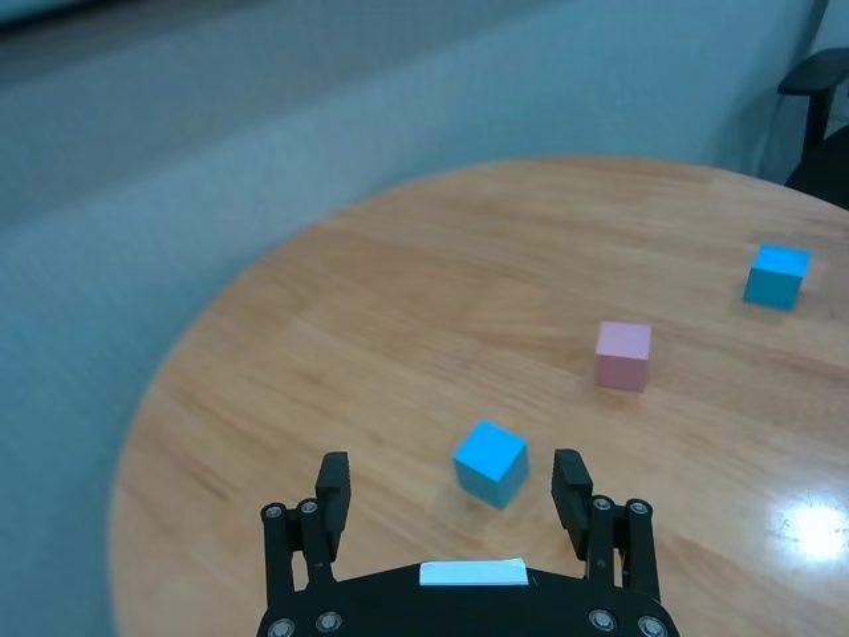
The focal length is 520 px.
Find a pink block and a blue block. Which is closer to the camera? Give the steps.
Pink block: pixel (624, 348), depth ≈ 31.6 cm
Blue block: pixel (491, 461), depth ≈ 27.5 cm
Depths: 27.5 < 31.6
Answer: blue block
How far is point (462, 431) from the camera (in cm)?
33.0
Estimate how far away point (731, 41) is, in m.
0.942
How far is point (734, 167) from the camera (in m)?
1.186
